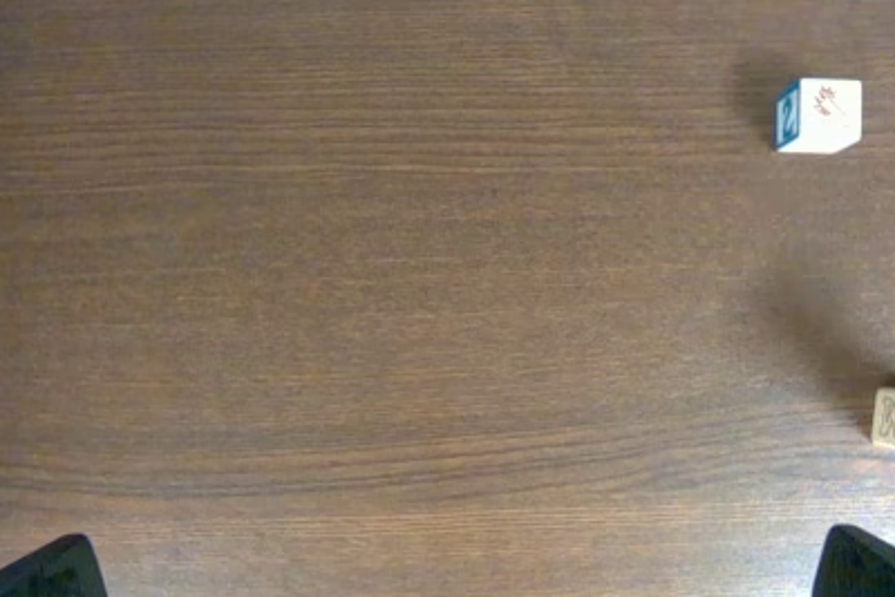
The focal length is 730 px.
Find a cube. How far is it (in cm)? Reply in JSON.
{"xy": [817, 103], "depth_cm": 35.8}
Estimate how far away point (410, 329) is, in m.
0.381
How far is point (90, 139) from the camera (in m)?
0.383
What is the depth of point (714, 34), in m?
0.390
